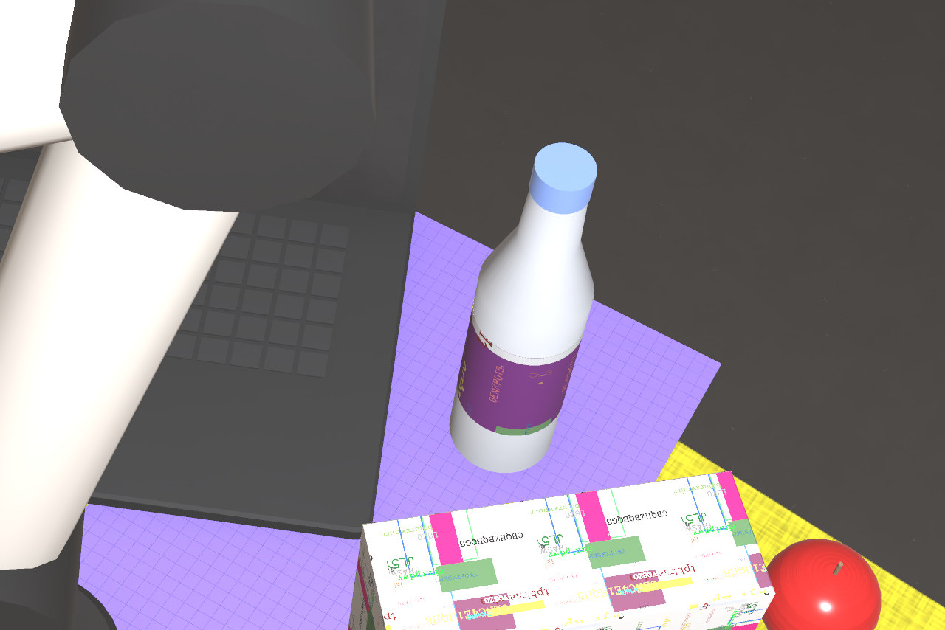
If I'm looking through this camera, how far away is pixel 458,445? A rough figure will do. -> The camera is 1001 millimetres from pixel 458,445.
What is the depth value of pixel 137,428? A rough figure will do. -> Roughly 973 millimetres from the viewpoint.
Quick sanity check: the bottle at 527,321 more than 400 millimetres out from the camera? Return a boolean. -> True
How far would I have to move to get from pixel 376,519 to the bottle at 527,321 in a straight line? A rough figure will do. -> ~161 millimetres
